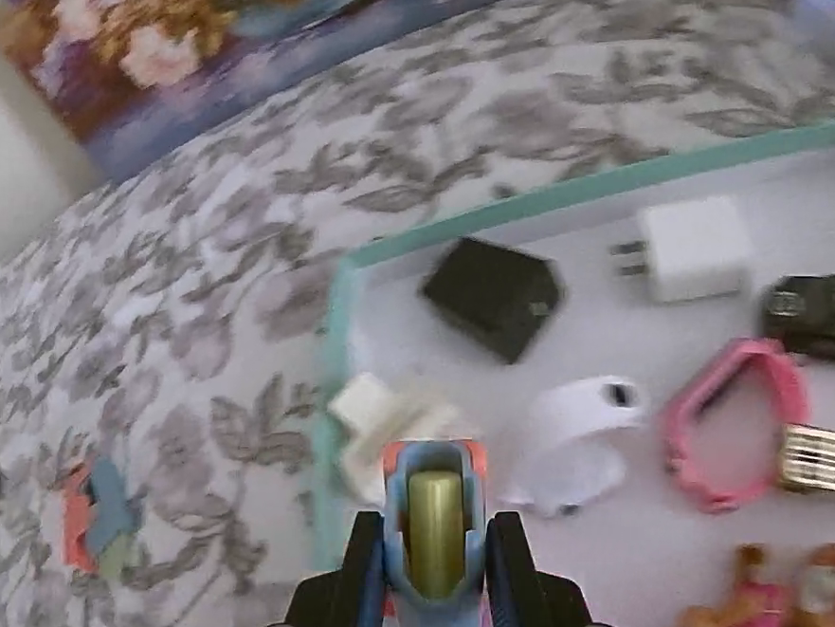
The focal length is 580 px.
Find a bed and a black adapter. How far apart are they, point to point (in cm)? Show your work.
Bed: at (228, 198), depth: about 43.1 cm
Black adapter: at (496, 300), depth: about 24.2 cm
Offset in the image plane: about 21.7 cm
Depth offset = 43.1 - 24.2 = 18.9 cm
Distance = sqrt(offset in the image plane^2 + depth offset^2) = sqrt(21.7^2 + 18.9^2) = 28.8 cm
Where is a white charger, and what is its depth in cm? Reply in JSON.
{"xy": [695, 251], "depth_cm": 21.5}
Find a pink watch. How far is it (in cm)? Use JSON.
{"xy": [740, 437], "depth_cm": 20.1}
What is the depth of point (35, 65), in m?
0.435
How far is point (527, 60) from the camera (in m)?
0.358
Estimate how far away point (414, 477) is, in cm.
11.7
